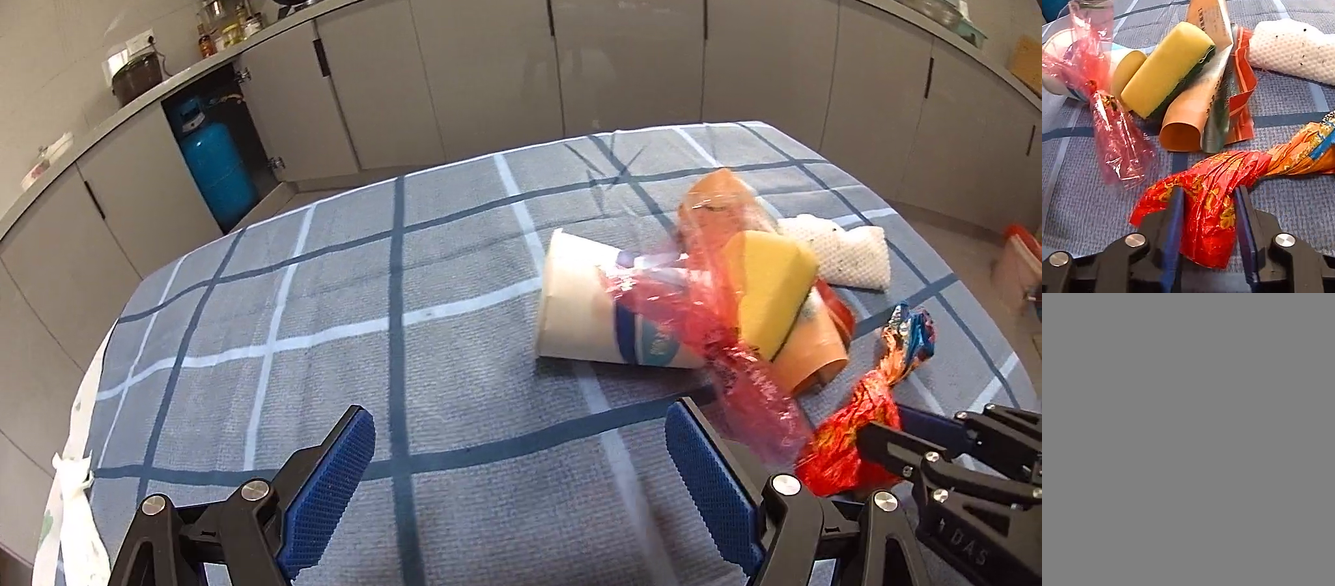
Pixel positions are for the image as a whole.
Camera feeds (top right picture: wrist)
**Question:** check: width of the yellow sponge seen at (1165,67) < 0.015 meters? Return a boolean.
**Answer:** False

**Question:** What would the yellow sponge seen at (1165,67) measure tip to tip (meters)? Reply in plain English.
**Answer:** The overall length of the yellow sponge seen at (1165,67) works out to 0.068 meters.

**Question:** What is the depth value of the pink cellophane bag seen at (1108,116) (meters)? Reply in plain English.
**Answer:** The distance between the lens and the pink cellophane bag seen at (1108,116) is 0.146 meters.

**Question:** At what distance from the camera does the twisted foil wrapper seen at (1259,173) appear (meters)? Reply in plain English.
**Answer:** Looking through the camera, the twisted foil wrapper seen at (1259,173) is about 0.129 meters away.

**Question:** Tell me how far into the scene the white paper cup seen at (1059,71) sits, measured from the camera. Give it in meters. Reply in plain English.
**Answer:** From the viewpoint of this photo, the white paper cup seen at (1059,71) is 0.149 meters away.

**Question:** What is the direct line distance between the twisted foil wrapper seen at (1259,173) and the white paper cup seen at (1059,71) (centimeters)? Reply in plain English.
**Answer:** Going straight from the twisted foil wrapper seen at (1259,173) to the white paper cup seen at (1059,71) covers 14.5 centimeters.

